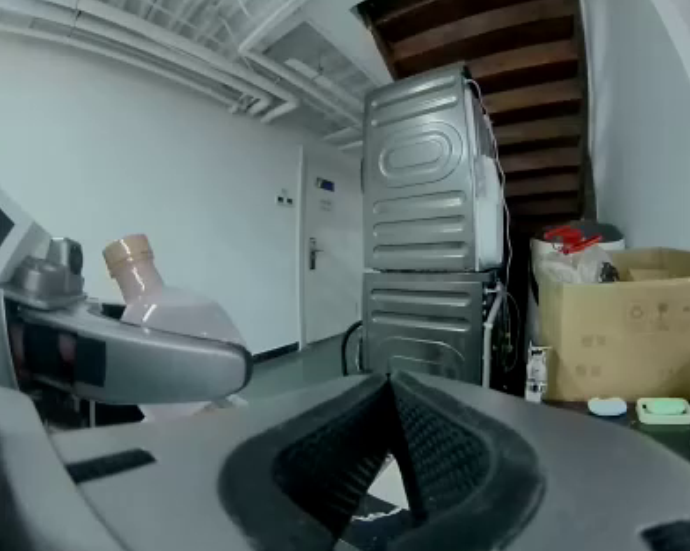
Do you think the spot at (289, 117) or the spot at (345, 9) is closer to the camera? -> the spot at (345, 9)
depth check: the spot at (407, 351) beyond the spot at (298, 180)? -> no
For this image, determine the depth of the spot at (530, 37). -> 38.2 inches
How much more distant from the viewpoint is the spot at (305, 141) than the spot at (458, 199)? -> 72.3 inches
